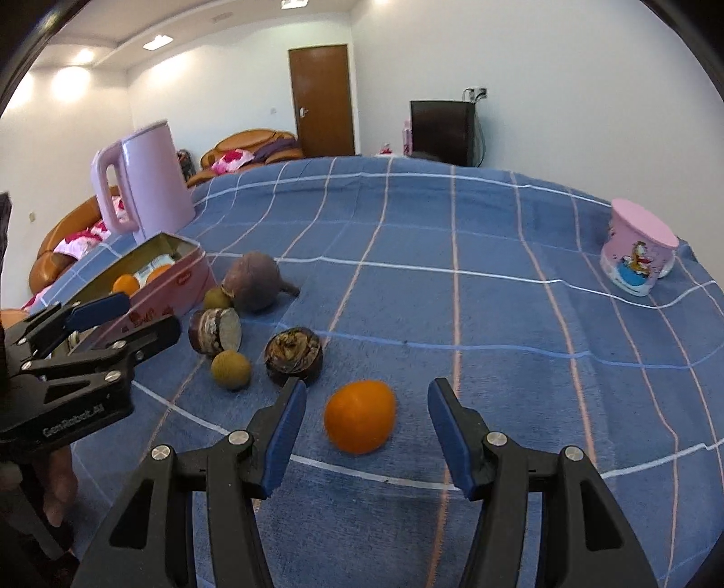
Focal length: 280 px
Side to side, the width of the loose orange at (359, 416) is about 0.035 meters.
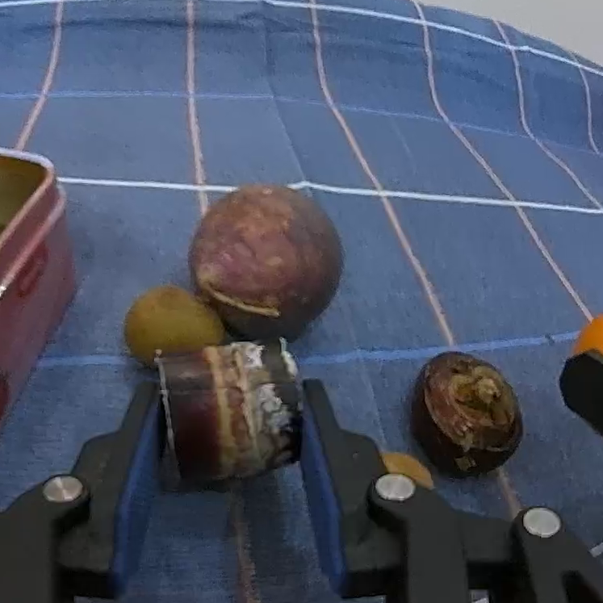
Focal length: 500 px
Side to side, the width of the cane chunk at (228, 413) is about 0.030 meters.
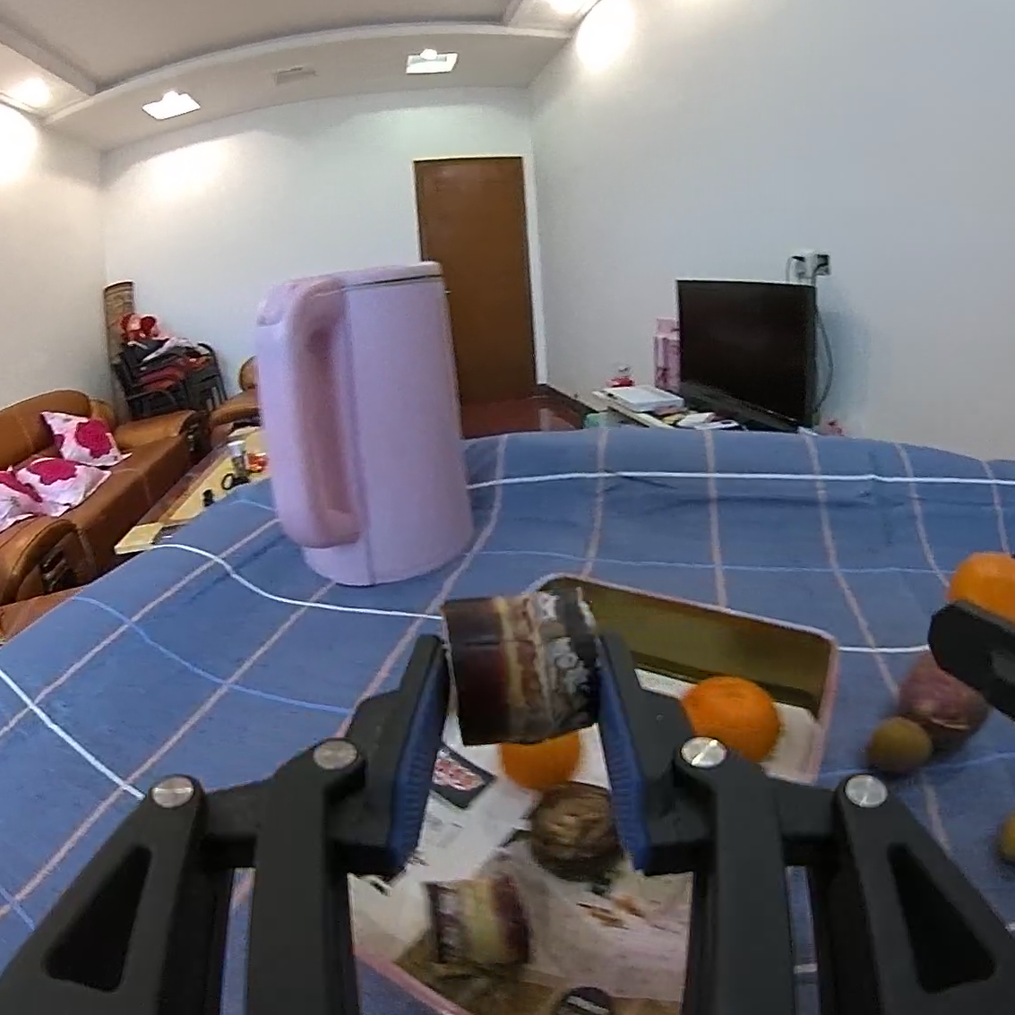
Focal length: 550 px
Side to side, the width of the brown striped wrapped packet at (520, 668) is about 0.028 meters.
